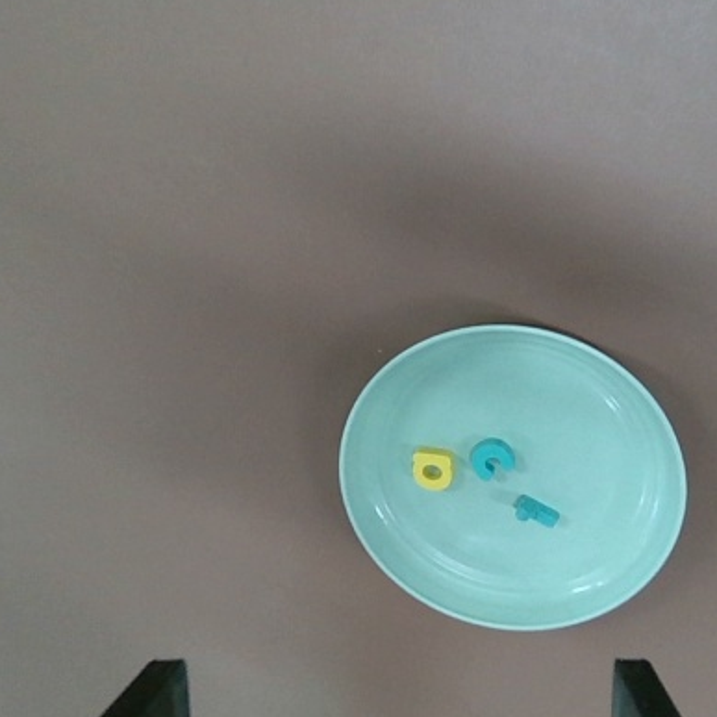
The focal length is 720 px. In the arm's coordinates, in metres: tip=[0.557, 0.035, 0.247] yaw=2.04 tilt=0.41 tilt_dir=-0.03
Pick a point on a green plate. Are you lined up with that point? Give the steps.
Green plate: at (591, 564)
Where the gripper would land: (518, 330)
Error right in the image ≈ 0.047 m
Error up in the image ≈ -0.151 m
Image right, in the arm's axes = (cos(yaw), sin(yaw)) = (cos(2.04), sin(2.04)) = (-0.452, 0.892)
Image up, in the arm's axes = (-sin(yaw), cos(yaw)) = (-0.892, -0.452)
Move = error right × image right + error up × image up = 0.047 × (-0.452, 0.892) + (-0.151) × (-0.892, -0.452) = (0.113, 0.110) m
Target = tip + move = (0.557, 0.035) + (0.113, 0.110) = (0.670, 0.145) m
Distance to move = √(0.113² + 0.110²) = 0.158 m
Lined up (within 0.02 m)? 0.158 ≥ 0.02, so no
